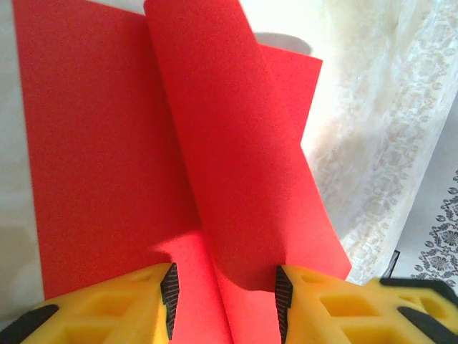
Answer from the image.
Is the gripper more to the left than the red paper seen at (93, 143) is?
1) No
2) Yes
1
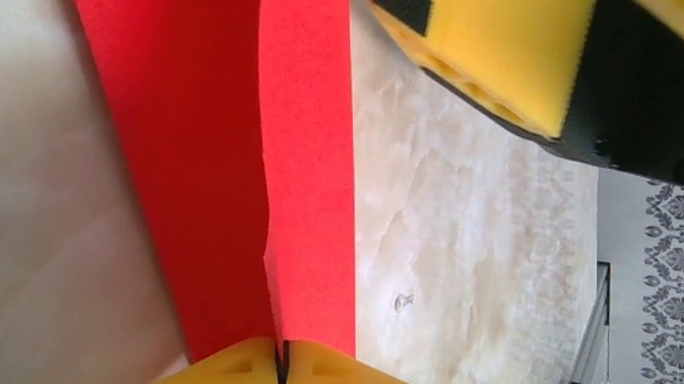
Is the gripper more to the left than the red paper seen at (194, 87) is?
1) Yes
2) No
2
